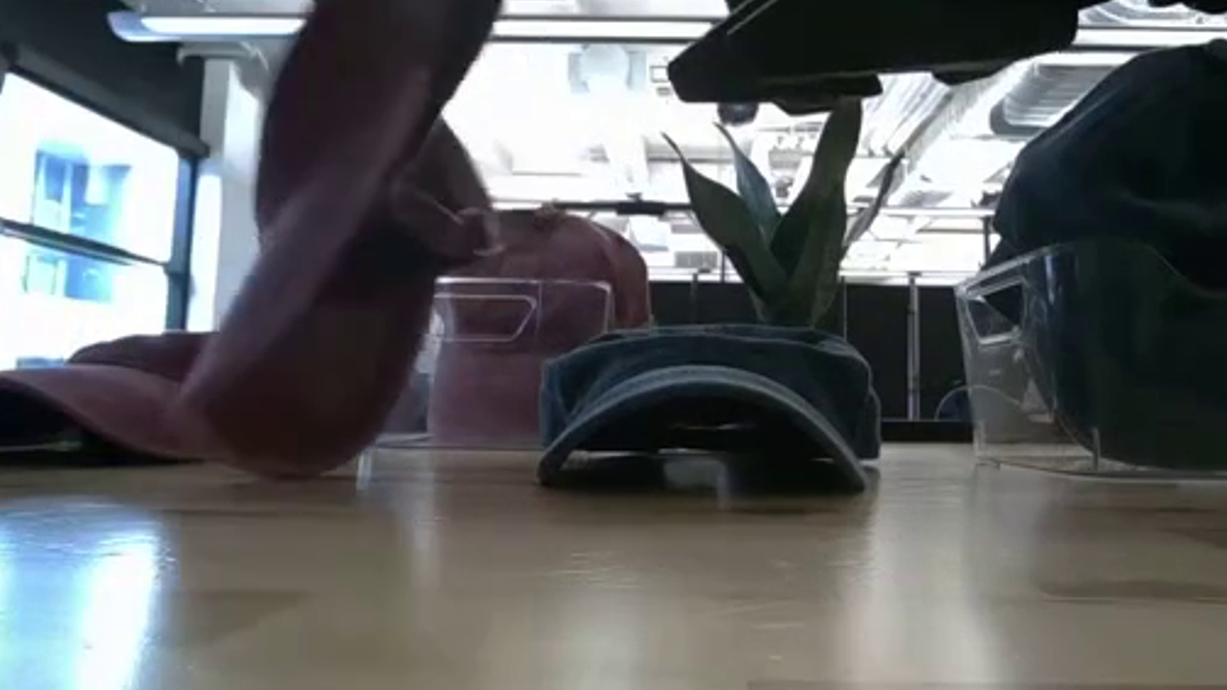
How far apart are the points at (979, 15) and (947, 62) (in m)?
0.01
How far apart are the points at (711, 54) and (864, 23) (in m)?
0.04
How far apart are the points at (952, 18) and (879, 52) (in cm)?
2.0
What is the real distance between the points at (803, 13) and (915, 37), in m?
0.03
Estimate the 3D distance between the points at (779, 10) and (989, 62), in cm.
6.2
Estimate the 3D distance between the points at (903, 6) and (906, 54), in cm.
1.1
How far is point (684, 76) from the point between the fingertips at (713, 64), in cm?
1.5
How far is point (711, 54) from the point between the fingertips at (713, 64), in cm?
1.7
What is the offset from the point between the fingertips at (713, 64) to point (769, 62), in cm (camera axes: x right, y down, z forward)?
1.2, 0.4, -1.5
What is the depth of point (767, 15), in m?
0.18
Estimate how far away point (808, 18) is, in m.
0.18
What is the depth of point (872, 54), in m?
0.19
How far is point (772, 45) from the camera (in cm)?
18.2
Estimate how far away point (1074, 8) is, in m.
0.18
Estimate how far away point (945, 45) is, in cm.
19.0
